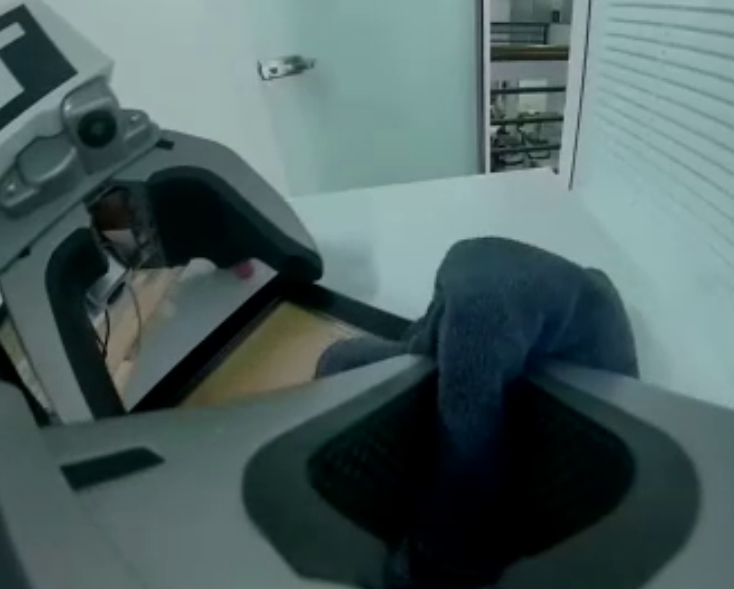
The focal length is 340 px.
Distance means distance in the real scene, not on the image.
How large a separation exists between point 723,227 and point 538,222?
0.23 meters

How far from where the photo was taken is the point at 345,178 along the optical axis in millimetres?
1478

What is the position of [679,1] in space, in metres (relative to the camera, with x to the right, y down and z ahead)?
(0.307, -0.293, 0.157)

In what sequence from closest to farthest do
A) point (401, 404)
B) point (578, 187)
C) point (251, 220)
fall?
point (401, 404) → point (251, 220) → point (578, 187)

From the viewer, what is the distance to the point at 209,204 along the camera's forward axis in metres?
0.17

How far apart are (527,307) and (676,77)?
37.5cm

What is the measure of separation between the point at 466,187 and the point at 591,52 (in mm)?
377

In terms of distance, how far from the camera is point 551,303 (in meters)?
0.09

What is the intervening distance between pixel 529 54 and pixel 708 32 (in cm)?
136.5

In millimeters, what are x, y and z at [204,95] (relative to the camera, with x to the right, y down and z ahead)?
(-699, -731, 1222)

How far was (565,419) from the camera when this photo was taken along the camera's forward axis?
0.251 ft

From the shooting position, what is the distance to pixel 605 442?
0.06 meters

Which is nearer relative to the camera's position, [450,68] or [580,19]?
[580,19]

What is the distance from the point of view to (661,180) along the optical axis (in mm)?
283

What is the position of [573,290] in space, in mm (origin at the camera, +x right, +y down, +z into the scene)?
(63, 1, 93)

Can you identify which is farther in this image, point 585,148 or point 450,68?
point 450,68

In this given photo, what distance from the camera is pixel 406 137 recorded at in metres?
1.33

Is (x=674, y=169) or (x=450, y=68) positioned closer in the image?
(x=674, y=169)

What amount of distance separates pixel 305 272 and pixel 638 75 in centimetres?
44.4

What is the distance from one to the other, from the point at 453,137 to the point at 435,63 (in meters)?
0.33

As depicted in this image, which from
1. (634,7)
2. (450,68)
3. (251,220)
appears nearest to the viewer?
(251,220)

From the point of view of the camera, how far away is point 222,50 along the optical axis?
1141 mm

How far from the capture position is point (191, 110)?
48.08 inches
